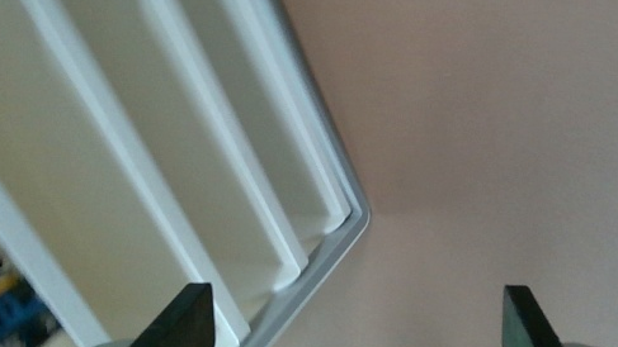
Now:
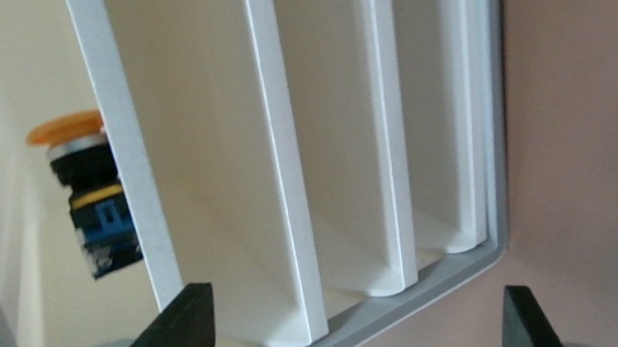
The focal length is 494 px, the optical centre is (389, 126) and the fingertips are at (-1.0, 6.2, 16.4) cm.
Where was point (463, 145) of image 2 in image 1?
[303, 143]
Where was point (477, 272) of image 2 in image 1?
[355, 238]
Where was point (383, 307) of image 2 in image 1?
[289, 293]
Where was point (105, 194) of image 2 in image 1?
out of view
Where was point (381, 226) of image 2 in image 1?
[262, 234]
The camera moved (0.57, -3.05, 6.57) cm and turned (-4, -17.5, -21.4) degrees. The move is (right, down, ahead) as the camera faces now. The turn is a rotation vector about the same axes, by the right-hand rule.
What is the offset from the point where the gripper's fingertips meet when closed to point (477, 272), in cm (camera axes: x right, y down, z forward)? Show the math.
Same point in image 1: (355, 238)
Lens distortion: small
Corrected for the turn = (355, 238) rotated by (4, 17.5, 21.4) degrees = (471, 212)
Parallax in y = 212 − 272 = -60 px
Pixels from centre = 212 − 126 = 86 px
Depth = (focal length × move down − pixels from centre × move ahead) ÷ parallax = (494 × (-3.05) − 86 × 6.57) ÷ (-60) = (-1506.7 − 565.02) ÷ (-60) = -2071.72 ÷ (-60) = 34.5 cm
Right of the camera = (x − centre x) × depth ÷ focal length = (477 − 389) × 34.5 ÷ 494 = 6.1 cm
Down from the camera = (y − centre y) × depth ÷ focal length = (272 − 126) × 34.5 ÷ 494 = 10.2 cm
Offset = (right, down, depth) − fingertips = (6.1, 10.2, 34.5) − (-1.0, 6.2, 16.4) = (7.1, 4.0, 18.1) cm
Is that point where the fingertips would close? no
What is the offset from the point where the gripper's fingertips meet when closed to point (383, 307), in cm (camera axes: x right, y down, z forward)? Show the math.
Same point in image 1: (289, 293)
Lens distortion: small
Corrected for the turn = (289, 293) rotated by (4, 17.5, 21.4) degrees = (393, 233)
Parallax in y = 233 − 307 = -74 px
Pixels from centre = 233 − 126 = 107 px
Depth = (focal length × move down − pixels from centre × move ahead) ÷ parallax = (494 × (-3.05) − 107 × 6.57) ÷ (-74) = (-1506.7 − 702.99) ÷ (-74) = -2209.69 ÷ (-74) = 29.9 cm
Right of the camera = (x − centre x) × depth ÷ focal length = (383 − 389) × 29.9 ÷ 494 = -0.4 cm
Down from the camera = (y − centre y) × depth ÷ focal length = (307 − 126) × 29.9 ÷ 494 = 11.0 cm
Offset = (right, down, depth) − fingertips = (-0.4, 11.0, 29.9) − (-1.0, 6.2, 16.4) = (0.6, 4.8, 13.5) cm
Is that point where the fingertips would close? no
